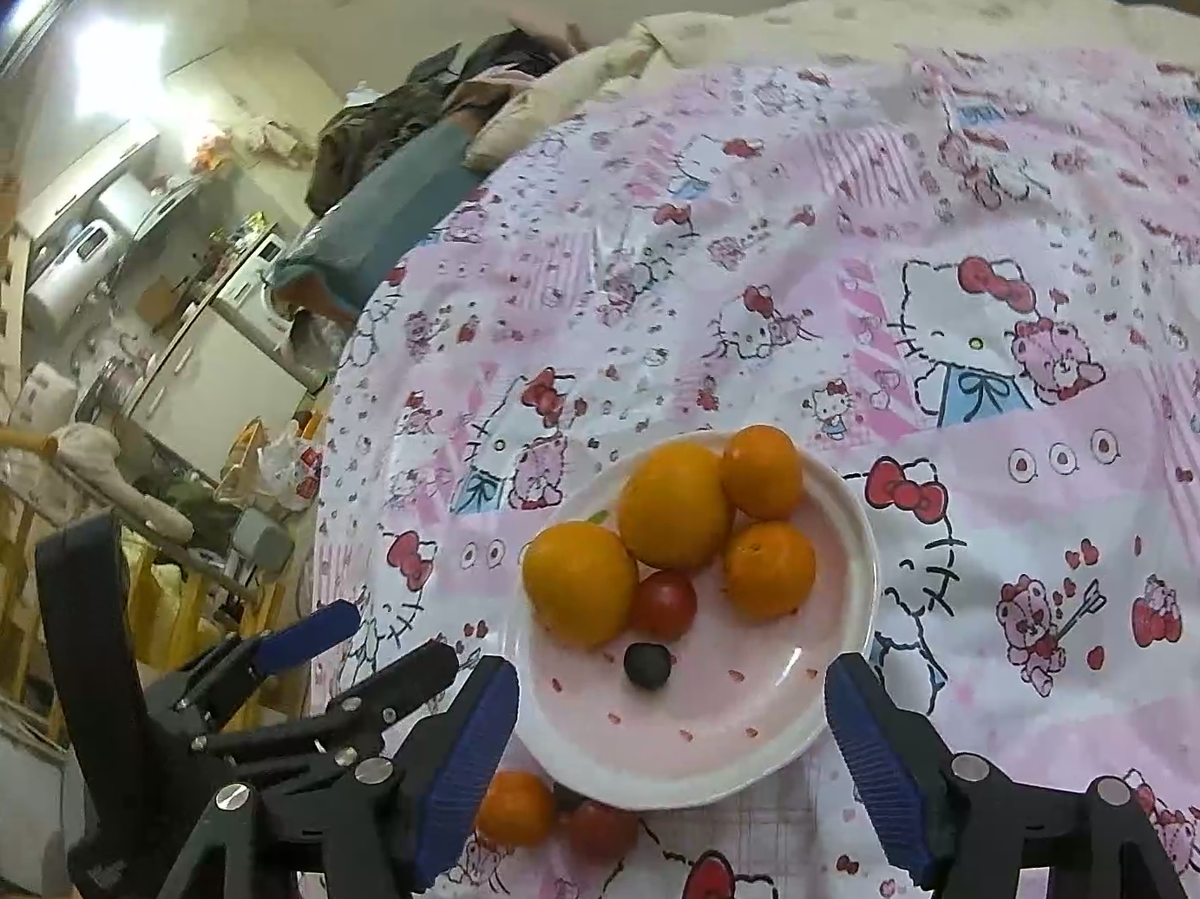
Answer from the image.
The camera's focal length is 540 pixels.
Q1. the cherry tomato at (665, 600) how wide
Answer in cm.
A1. about 3 cm

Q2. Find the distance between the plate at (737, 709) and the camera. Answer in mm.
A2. about 231 mm

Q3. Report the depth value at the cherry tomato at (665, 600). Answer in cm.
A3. about 25 cm

